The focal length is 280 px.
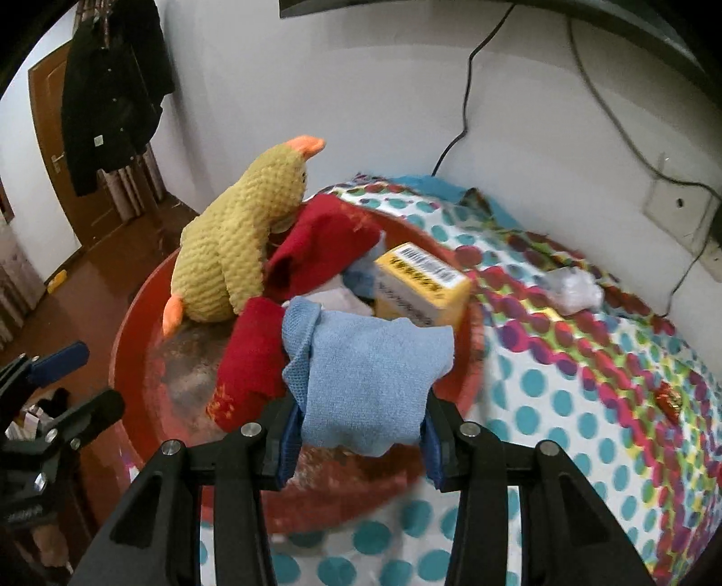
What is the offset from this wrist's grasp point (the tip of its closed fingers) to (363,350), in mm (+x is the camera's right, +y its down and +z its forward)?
(-1, -21, -33)

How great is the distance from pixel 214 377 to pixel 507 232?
1.225 ft

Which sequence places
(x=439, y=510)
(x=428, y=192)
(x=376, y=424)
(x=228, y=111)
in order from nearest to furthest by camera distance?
(x=376, y=424)
(x=439, y=510)
(x=428, y=192)
(x=228, y=111)

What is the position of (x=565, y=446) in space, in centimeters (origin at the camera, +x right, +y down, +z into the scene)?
(16.0, 11.1, 15.6)

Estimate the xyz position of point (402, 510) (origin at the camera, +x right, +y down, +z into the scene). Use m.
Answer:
(0.025, 0.130, 0.141)

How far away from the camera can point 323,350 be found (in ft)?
0.308

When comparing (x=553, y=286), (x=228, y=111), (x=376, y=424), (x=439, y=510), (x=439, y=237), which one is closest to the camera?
(x=376, y=424)

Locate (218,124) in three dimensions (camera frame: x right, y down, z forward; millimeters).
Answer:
(-440, -555, 631)

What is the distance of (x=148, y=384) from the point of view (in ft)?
0.643

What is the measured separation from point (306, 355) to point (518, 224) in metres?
0.363

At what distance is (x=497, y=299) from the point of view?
0.259 m

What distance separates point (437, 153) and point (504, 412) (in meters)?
0.346

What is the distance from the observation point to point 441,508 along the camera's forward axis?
14.0 centimetres

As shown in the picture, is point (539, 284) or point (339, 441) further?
point (539, 284)

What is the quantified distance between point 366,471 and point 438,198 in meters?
0.356

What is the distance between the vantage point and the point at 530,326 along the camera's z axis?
23.6cm

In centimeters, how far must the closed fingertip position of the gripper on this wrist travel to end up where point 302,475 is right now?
8.8

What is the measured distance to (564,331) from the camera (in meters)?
0.229

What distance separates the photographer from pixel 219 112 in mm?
592

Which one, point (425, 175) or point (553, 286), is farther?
point (425, 175)

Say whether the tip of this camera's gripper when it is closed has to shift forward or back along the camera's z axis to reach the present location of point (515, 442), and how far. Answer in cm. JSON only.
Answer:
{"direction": "forward", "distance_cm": 3.7}

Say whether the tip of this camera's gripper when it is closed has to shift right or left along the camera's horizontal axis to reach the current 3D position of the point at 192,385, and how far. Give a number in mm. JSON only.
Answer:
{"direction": "left", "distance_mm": 145}

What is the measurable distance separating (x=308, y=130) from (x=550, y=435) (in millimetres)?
593

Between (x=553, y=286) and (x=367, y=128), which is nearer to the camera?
(x=553, y=286)

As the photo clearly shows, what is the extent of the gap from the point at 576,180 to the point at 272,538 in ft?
1.503

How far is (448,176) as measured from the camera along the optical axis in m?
0.363

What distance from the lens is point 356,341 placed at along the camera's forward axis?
0.098m
